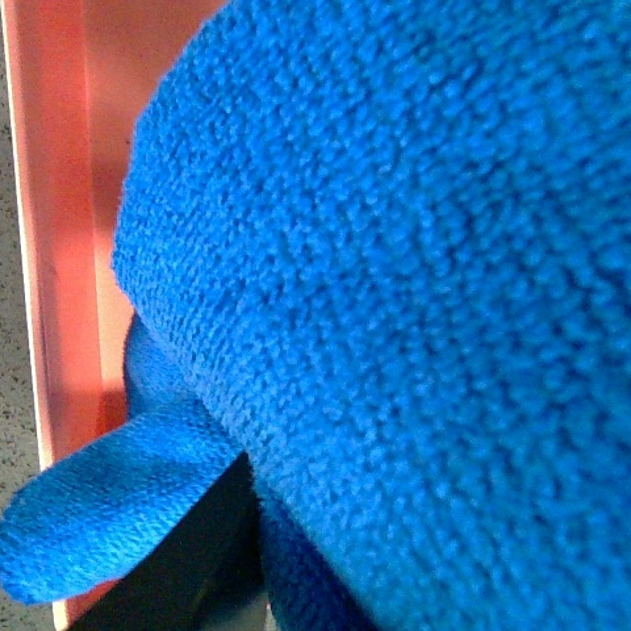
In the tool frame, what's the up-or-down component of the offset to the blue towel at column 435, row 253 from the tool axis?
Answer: 4.7 cm up
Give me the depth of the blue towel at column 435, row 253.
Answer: approx. 5.8 cm
